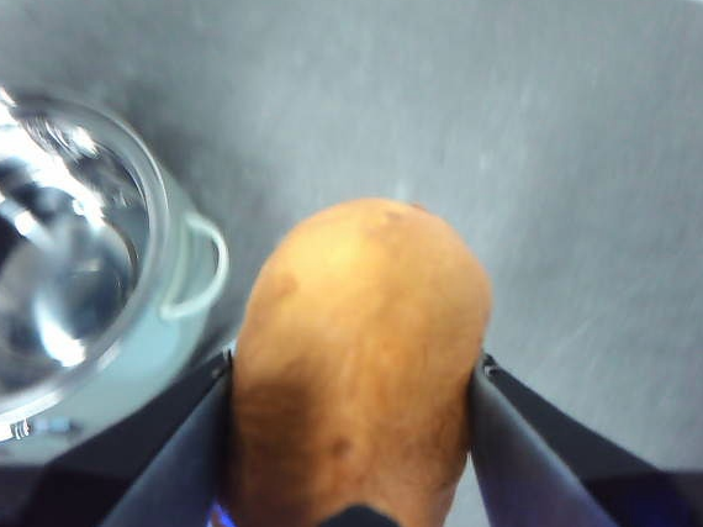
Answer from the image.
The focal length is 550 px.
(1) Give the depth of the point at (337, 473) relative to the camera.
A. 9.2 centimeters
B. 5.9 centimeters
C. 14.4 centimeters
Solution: A. 9.2 centimeters
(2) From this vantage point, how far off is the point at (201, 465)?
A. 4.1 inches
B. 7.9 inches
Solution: A. 4.1 inches
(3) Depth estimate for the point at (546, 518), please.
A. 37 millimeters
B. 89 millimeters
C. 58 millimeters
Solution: B. 89 millimeters
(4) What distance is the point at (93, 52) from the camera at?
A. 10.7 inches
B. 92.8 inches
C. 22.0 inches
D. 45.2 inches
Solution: C. 22.0 inches
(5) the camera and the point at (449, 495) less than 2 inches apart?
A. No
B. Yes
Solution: A. No
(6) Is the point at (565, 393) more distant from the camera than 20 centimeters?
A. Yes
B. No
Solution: A. Yes
